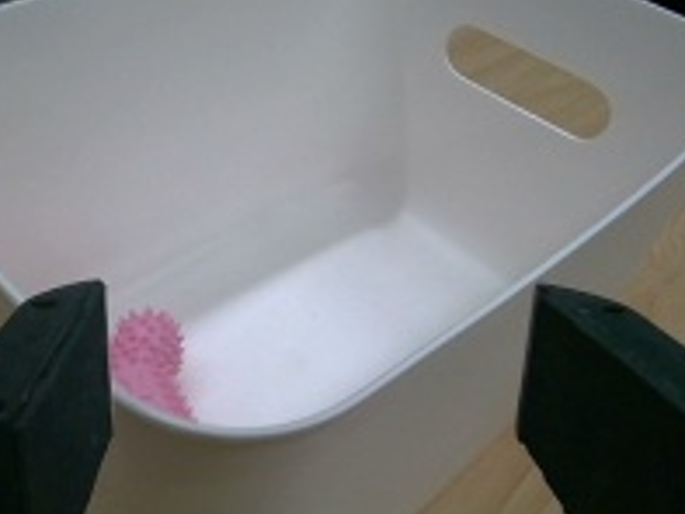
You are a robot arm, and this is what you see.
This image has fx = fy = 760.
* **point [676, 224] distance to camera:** 45.9 cm
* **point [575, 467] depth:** 9.2 cm
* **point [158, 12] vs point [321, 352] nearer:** point [158, 12]
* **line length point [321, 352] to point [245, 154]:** 10.3 cm
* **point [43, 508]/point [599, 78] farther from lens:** point [599, 78]
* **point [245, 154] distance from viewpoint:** 36.5 cm
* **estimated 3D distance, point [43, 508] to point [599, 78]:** 29.8 cm
